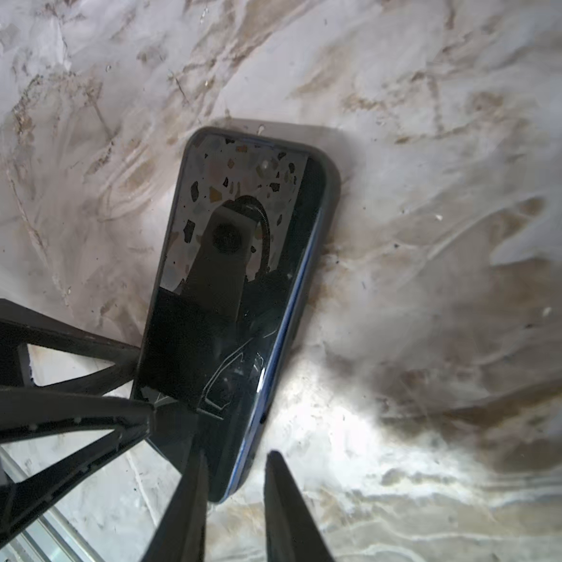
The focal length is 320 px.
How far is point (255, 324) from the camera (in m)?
0.13
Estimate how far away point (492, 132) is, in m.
0.10
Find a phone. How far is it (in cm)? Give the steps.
Pixel: (257, 188)
Edges: (172, 462), (271, 139)
Span in pixels = √((271 − 172)² + (462 − 139)²) = 338 px
Real span ≈ 14.5 cm
Depth = focal length × real span / span in pixels = 320 × 14.5 / 338 = 13.7 cm
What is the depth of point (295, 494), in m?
0.07
